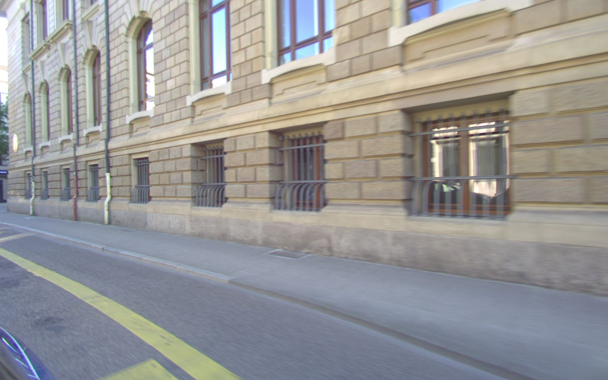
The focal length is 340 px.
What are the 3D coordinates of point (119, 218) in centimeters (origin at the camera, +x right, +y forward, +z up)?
(-701, 1278, -105)

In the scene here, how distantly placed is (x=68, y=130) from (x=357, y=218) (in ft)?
59.2

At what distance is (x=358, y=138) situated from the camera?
6.44 meters

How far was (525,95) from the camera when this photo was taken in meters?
4.76

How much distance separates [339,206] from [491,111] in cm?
299

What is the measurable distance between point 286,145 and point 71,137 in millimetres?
13577

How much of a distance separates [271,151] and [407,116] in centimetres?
330

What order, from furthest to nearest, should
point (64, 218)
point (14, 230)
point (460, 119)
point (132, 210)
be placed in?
point (64, 218), point (14, 230), point (132, 210), point (460, 119)

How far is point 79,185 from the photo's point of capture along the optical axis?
15.5 meters

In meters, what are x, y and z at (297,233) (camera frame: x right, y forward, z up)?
(-0.15, 7.24, -0.89)

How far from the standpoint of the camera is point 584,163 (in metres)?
4.38

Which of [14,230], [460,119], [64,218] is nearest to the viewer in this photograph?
[460,119]

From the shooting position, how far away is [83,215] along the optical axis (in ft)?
49.3

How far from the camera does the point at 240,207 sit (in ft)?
27.8

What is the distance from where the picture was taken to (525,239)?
15.5ft

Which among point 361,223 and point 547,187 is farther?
point 361,223

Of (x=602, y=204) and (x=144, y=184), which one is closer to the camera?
(x=602, y=204)

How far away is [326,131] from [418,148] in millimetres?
1771

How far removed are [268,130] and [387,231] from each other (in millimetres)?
3600

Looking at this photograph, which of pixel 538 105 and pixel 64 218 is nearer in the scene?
pixel 538 105

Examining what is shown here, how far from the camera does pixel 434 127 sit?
6.17m

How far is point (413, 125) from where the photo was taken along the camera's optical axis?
20.1 feet

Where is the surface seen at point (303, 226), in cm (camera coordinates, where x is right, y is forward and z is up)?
(-1, 717, -74)
